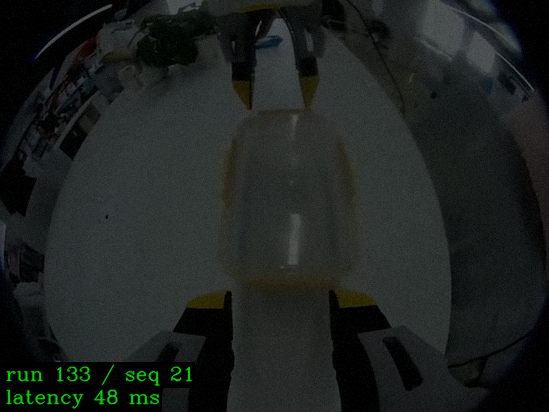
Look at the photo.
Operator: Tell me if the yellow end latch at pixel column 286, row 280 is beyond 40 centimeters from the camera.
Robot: No
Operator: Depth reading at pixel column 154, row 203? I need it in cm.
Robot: Its depth is about 23.5 centimeters.
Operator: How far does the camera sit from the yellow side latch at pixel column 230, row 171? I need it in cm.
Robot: Roughly 24.7 centimeters from the viewpoint.
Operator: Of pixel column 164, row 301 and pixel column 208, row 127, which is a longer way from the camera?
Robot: Pixel column 208, row 127, it's more distant.
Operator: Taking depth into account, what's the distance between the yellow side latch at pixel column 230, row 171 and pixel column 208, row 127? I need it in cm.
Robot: Best guess: 12.1 centimeters.
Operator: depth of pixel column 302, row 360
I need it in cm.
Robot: Roughly 14.4 centimeters.
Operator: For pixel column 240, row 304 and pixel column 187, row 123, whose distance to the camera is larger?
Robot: It's pixel column 187, row 123.
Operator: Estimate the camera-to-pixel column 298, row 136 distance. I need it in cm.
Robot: The depth is 26.8 centimeters.
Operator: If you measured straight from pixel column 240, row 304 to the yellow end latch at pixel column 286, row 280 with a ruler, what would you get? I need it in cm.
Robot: Somewhere around 5.8 centimeters.
